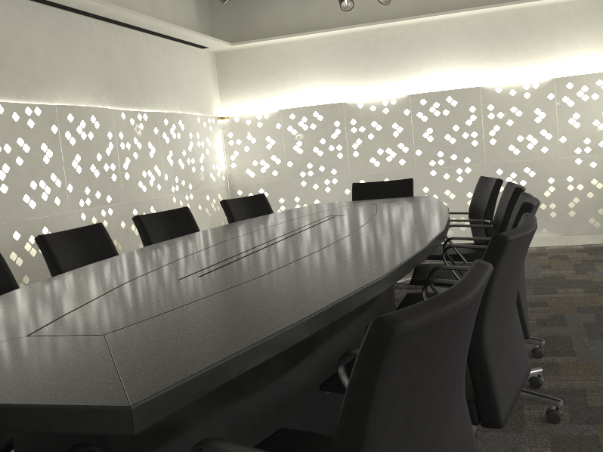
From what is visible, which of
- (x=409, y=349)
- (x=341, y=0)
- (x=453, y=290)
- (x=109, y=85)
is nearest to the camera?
(x=409, y=349)

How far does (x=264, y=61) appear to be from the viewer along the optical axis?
6.28 metres

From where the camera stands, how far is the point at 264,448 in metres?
1.35

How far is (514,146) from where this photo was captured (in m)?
5.55

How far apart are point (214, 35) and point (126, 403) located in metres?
5.89

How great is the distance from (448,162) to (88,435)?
487 cm

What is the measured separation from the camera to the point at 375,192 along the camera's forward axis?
4.46 m

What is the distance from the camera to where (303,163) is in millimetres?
6153

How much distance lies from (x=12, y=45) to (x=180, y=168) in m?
1.89

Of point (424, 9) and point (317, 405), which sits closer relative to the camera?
point (317, 405)

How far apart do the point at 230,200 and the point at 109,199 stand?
112cm

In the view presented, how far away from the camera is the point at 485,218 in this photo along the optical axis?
3.48 m

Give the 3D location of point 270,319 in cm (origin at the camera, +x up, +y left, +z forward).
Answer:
(-18, 6, 130)

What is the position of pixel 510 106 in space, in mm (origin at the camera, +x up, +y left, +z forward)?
(995, -1747, 5542)

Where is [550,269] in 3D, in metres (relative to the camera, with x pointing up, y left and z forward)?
(-0.31, -1.78, 4.73)

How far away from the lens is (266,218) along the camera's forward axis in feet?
11.7

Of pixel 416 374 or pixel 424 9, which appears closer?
pixel 416 374

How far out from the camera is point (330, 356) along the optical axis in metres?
2.06

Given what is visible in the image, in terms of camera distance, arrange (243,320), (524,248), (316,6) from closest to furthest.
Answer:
(243,320) < (524,248) < (316,6)

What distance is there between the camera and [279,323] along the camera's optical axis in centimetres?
127

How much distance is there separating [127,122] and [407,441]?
14.0 ft

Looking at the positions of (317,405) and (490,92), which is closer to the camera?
(317,405)

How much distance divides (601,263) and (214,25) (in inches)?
159
